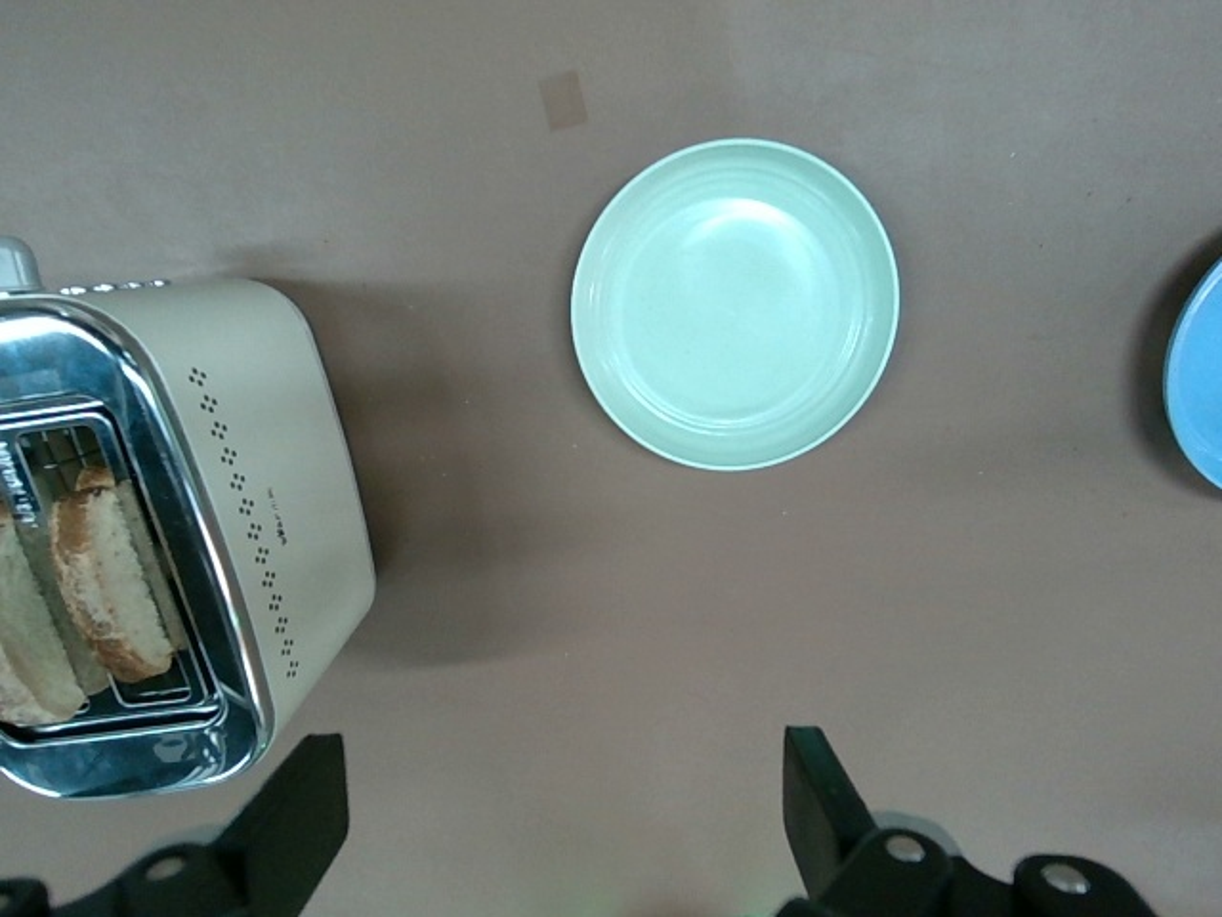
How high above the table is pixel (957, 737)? 0.0 inches.
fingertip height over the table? 13.6 inches.
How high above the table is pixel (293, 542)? 4.6 inches.
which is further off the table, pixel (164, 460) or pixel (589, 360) Pixel (164, 460).
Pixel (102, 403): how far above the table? 7.2 inches.
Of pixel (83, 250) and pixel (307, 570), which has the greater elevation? Pixel (307, 570).
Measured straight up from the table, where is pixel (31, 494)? 7.1 inches.
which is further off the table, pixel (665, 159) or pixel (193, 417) Pixel (193, 417).
